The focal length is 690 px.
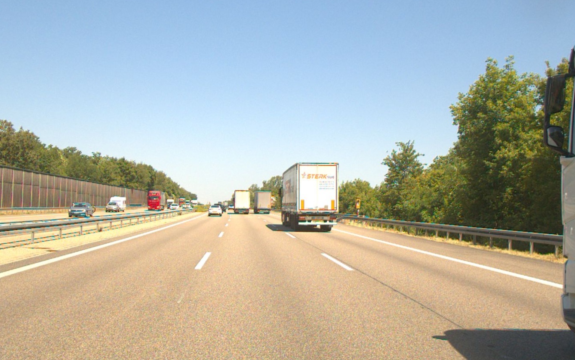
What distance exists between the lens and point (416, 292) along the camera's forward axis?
40.8 ft

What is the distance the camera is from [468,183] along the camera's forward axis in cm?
3856

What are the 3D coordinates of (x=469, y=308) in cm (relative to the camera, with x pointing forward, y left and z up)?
(1053, -275, -185)

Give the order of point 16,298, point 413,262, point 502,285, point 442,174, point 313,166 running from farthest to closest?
point 442,174
point 313,166
point 413,262
point 502,285
point 16,298

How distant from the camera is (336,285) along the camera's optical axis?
1351 centimetres

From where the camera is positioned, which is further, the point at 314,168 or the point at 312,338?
the point at 314,168

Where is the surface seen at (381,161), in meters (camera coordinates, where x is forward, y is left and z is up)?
(63.76, -8.59, 1.60)

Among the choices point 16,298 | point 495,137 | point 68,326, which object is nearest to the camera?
point 68,326

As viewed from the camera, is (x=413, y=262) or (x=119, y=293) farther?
(x=413, y=262)

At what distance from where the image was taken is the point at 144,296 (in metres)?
11.3

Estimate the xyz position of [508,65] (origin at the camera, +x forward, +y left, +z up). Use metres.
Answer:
(38.01, -11.95, 5.87)

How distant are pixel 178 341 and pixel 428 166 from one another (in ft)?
189

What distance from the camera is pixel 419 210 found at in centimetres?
5108

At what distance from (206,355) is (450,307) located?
4870 mm

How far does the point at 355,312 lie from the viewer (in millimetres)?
10040

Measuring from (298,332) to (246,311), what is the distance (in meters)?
1.85

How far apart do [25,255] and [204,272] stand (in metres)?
7.31

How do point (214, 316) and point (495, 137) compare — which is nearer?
point (214, 316)

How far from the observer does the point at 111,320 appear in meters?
9.03

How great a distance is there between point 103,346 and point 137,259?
467 inches

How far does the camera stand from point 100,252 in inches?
836

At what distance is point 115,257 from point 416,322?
39.8ft

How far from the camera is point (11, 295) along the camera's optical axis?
11222 mm
